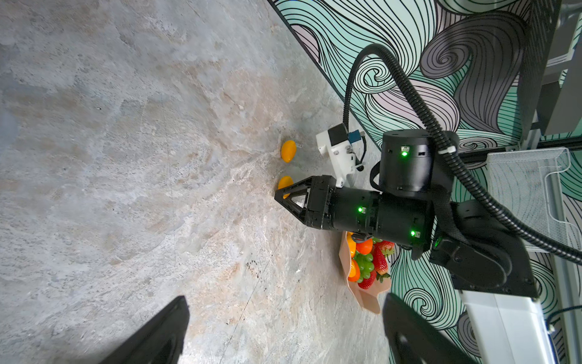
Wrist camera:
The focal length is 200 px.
1. do i go right to grab the fruit bowl at 369,301?
yes
2. Along the gripper's pointing direction, how far is the fingertip plane from the fruit bowl at 369,301 (m)? No need to be exact.
~0.23 metres
